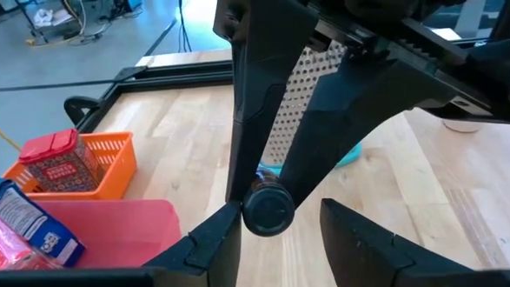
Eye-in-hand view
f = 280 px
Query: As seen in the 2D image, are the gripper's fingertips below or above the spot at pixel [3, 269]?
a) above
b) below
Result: a)
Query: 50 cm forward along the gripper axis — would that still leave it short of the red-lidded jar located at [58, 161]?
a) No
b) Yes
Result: a)
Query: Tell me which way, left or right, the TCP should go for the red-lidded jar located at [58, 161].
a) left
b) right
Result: a)
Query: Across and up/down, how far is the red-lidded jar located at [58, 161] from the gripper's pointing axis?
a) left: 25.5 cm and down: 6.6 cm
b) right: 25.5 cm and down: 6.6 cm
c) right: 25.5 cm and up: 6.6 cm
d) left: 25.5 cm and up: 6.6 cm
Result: a)
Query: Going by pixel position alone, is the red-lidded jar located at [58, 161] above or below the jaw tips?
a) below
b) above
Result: b)
